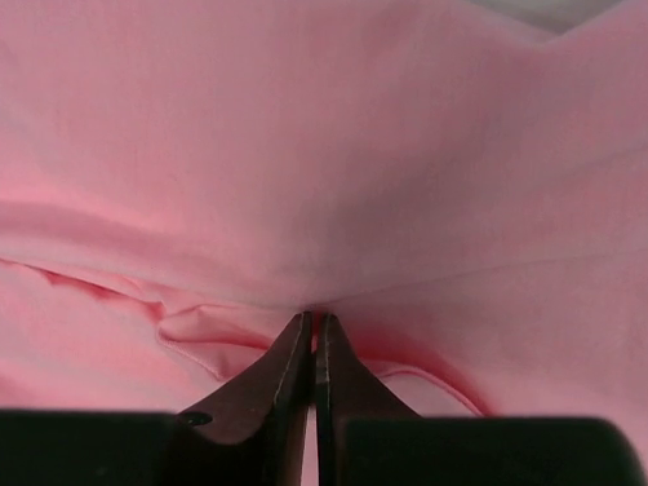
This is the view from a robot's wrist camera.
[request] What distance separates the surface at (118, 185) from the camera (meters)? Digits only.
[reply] 0.165
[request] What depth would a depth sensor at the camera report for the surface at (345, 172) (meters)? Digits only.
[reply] 0.137
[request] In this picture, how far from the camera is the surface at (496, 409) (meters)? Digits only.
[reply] 0.153
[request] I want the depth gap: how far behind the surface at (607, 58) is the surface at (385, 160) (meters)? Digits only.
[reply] 0.026
